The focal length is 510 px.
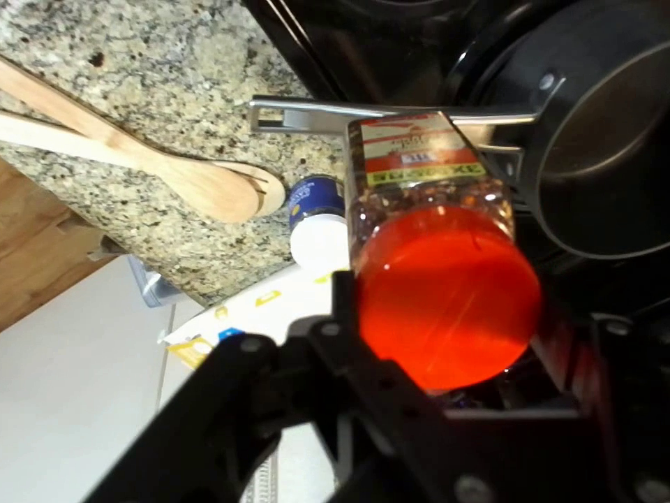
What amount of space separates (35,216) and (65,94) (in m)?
1.285

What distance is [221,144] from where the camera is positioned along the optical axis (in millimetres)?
502

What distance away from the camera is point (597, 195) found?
1.530 feet

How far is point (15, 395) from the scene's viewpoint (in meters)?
1.466

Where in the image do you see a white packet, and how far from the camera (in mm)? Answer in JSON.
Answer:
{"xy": [264, 300], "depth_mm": 582}

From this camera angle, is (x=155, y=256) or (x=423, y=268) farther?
(x=155, y=256)

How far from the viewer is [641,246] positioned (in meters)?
0.411

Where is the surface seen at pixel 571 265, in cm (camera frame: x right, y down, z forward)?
(27.6, 1.7, 58.8)

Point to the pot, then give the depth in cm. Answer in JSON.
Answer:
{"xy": [571, 56], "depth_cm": 33.4}

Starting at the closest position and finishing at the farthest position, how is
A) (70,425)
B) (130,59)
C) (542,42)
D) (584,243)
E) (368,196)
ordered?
(368,196), (542,42), (584,243), (130,59), (70,425)

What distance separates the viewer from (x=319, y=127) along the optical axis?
1.036ft

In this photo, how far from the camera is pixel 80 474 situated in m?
1.056

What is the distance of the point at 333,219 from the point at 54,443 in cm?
107.0

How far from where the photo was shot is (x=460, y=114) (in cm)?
32.8

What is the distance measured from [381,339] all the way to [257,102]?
19.2cm

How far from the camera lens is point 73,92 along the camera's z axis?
1.490 ft

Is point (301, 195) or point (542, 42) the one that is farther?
point (301, 195)

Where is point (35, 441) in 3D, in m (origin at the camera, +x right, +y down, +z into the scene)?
(-0.717, 0.456, 1.250)

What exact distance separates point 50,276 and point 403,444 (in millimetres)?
1878
